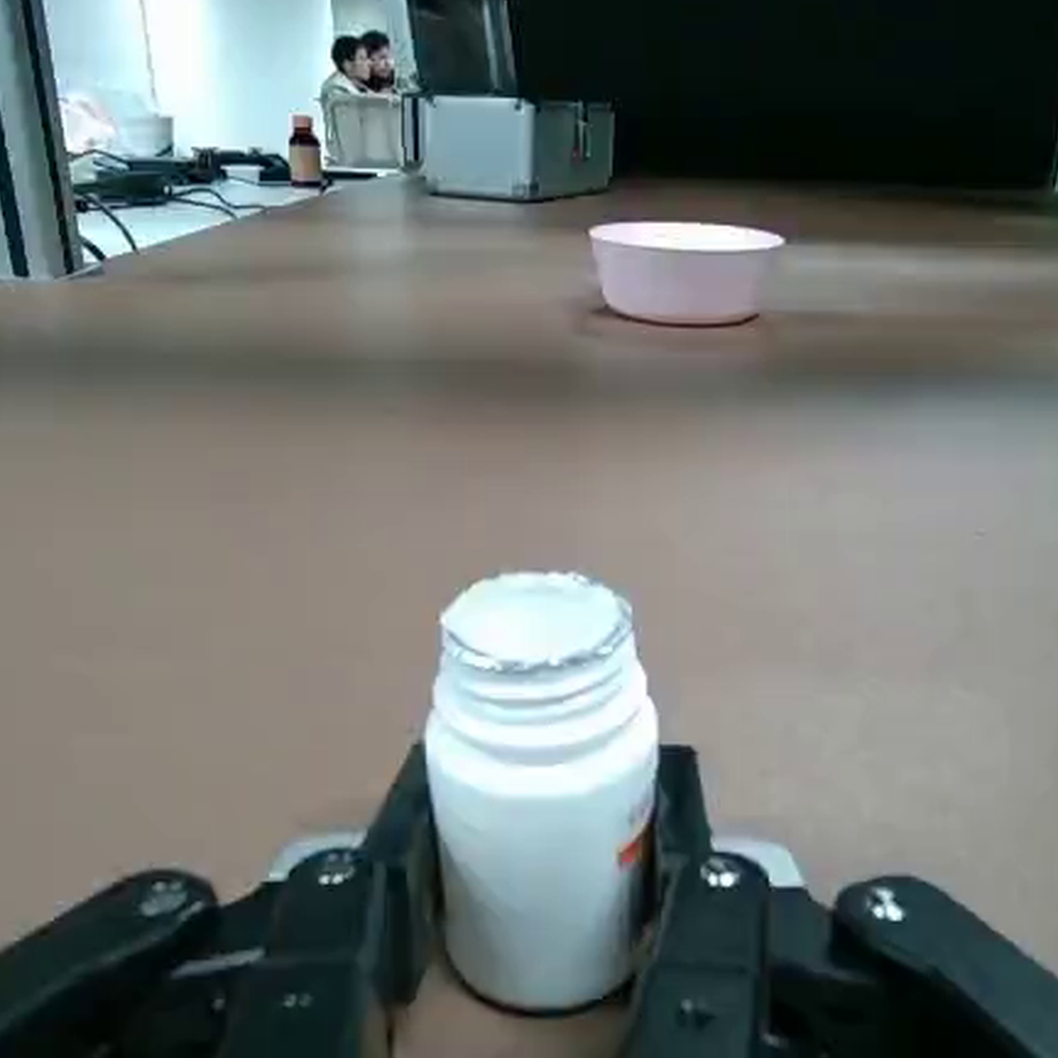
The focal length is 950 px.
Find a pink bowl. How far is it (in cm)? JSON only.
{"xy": [664, 273], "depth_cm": 54.3}
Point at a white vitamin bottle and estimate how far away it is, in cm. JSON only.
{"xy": [540, 740], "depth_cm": 12.2}
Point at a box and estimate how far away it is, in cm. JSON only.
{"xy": [500, 145], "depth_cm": 117.9}
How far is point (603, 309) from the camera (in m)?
0.598
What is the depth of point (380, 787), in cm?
18.2
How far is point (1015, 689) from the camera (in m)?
0.219
